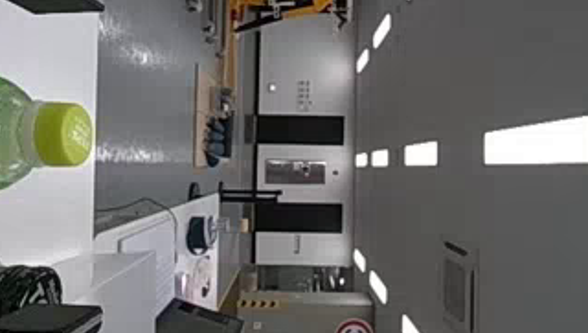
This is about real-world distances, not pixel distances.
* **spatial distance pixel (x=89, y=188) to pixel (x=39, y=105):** 0.3 metres
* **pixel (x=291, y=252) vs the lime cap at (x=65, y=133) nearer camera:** the lime cap at (x=65, y=133)
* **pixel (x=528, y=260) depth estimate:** 2.1 metres
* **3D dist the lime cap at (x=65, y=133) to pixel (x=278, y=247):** 6.0 metres
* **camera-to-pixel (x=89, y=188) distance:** 0.5 metres
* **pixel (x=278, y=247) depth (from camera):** 6.1 metres
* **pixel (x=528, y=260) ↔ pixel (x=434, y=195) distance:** 1.2 metres
